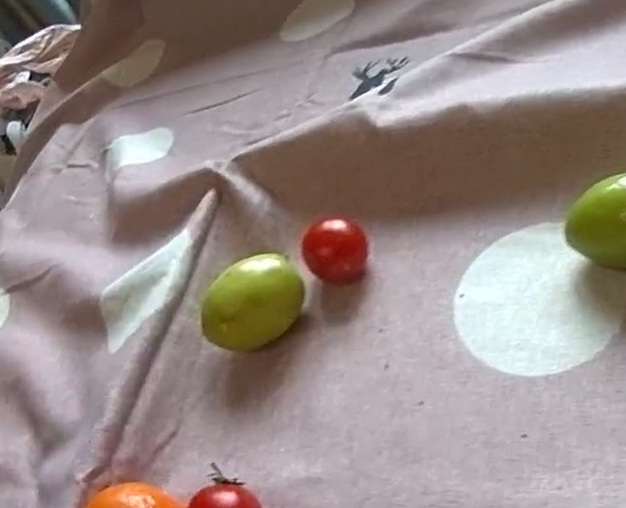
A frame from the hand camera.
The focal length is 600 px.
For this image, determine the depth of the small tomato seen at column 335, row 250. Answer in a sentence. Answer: Relative to the camera, the small tomato seen at column 335, row 250 sits at a depth of 0.250 meters.
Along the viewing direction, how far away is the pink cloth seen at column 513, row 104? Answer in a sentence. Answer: From where the picture was taken, the pink cloth seen at column 513, row 104 is about 0.245 meters away.
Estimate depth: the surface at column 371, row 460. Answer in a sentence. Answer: The surface at column 371, row 460 is at a depth of 0.195 meters.
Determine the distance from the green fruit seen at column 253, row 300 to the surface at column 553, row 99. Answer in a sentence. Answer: The distance separating the green fruit seen at column 253, row 300 and the surface at column 553, row 99 is roughly 0.153 meters.
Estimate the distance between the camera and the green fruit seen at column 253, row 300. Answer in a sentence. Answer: Seen from the camera, the green fruit seen at column 253, row 300 lies at a depth of 0.238 meters.
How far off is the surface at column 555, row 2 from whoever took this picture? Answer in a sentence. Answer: The surface at column 555, row 2 is at a depth of 0.313 meters.
